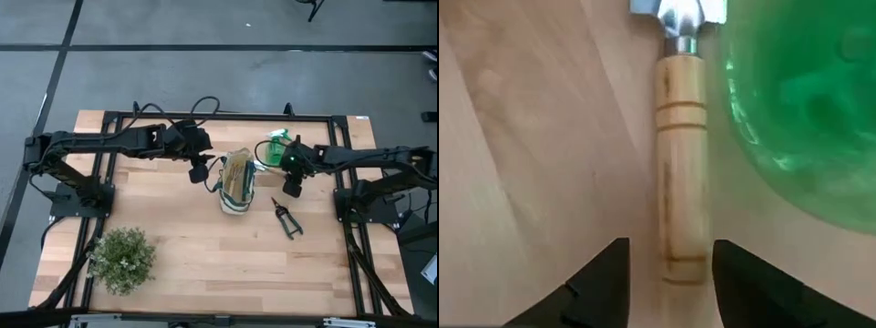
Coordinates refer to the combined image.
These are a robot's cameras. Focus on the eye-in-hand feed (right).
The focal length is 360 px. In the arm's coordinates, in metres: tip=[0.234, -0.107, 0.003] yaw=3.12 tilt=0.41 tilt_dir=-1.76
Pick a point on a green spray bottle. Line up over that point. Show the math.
Green spray bottle: pixel (842, 99)
Where the gripper would land: (675, 253)
Offset right in the image ≈ 0.060 m
Offset up in the image ≈ 0.053 m
Image right, in the arm's axes = (cos(yaw), sin(yaw)) = (cos(3.12), sin(3.12)) = (-1.000, 0.022)
Image up, in the arm's axes = (-sin(yaw), cos(yaw)) = (-0.022, -1.000)
Move = offset right · image right + offset up · image up = 0.060 · (-1.000, 0.022) + 0.053 · (-0.022, -1.000) = (-0.061, -0.052) m
Goal = tip + move = (0.234, -0.107) + (-0.061, -0.052) = (0.173, -0.159) m
Length of the move = √((-0.061)² + (-0.052)²) = 0.080 m
Lined up before moving (within 0.02 m)? 0.080 ≥ 0.02, so no
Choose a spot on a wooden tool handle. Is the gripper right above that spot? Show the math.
Wooden tool handle: pixel (684, 197)
Where the gripper would land: (675, 253)
Offset right in the image ≈ 0.003 m
Offset up in the image ≈ 0.018 m
Image right, in the arm's axes = (cos(yaw), sin(yaw)) = (cos(3.12), sin(3.12)) = (-1.000, 0.022)
Image up, in the arm's axes = (-sin(yaw), cos(yaw)) = (-0.022, -1.000)
Move = offset right · image right + offset up · image up = 0.003 · (-1.000, 0.022) + 0.018 · (-0.022, -1.000) = (-0.003, -0.018) m
Goal = tip + move = (0.234, -0.107) + (-0.003, -0.018) = (0.231, -0.125) m
Length of the move = √((-0.003)² + (-0.018)²) = 0.018 m
Lined up (within 0.02 m)? 0.018 < 0.02, so yes
